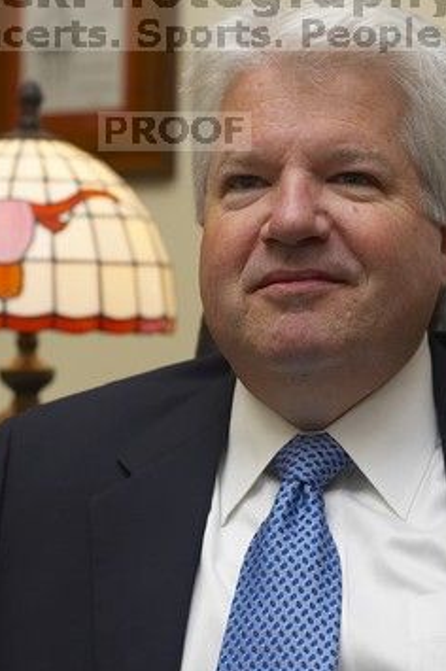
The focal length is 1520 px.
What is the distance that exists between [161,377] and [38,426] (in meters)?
0.17

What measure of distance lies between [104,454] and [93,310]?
0.73 meters

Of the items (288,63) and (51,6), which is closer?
(288,63)

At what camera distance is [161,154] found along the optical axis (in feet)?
10.8

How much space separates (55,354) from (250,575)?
1932 millimetres

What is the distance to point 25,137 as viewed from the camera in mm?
2560

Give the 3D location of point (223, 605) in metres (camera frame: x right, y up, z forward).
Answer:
(0.00, -0.28, 1.57)

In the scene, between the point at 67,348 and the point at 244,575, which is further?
the point at 67,348

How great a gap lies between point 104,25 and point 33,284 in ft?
3.79

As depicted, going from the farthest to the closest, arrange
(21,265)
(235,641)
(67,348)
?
(67,348) → (21,265) → (235,641)

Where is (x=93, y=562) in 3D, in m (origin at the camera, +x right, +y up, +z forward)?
(-0.14, -0.24, 1.62)

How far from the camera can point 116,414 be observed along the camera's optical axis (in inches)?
69.4

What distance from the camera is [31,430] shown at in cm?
175

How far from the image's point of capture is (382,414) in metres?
1.63

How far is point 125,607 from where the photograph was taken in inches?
62.2

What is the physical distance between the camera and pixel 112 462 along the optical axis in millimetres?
1699

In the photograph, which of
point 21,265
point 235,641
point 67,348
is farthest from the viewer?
point 67,348

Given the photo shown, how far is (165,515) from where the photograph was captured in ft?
5.37

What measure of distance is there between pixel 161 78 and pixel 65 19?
0.98 feet

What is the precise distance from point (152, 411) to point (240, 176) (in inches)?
12.3

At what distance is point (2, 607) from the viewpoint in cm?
162

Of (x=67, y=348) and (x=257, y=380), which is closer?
(x=257, y=380)

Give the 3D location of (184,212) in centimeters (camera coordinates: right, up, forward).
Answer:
(-8, 26, 328)
